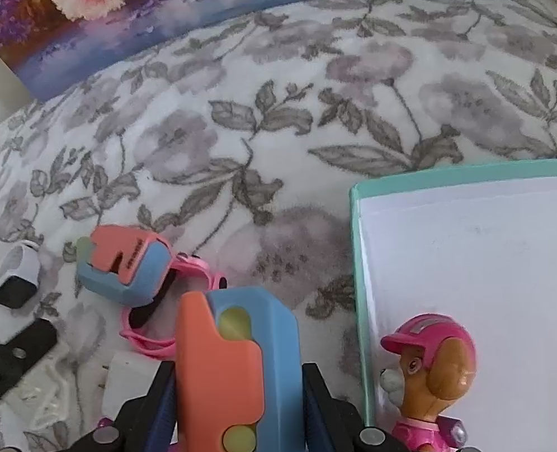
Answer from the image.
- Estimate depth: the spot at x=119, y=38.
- The range from the camera to the spot at x=119, y=38 is 31 cm.
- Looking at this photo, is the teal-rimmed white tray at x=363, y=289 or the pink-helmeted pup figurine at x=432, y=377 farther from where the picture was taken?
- Measured from the camera, the farther of the teal-rimmed white tray at x=363, y=289 and the pink-helmeted pup figurine at x=432, y=377 is the teal-rimmed white tray.
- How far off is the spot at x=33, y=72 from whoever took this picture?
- The spot at x=33, y=72 is at a depth of 32 cm.
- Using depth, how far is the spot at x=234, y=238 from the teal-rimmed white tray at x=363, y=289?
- The straight-line distance between the spot at x=234, y=238 and the teal-rimmed white tray at x=363, y=289 is 9 cm.
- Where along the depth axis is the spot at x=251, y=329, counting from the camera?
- The range from the camera to the spot at x=251, y=329 is 10 cm.
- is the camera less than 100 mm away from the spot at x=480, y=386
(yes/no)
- No
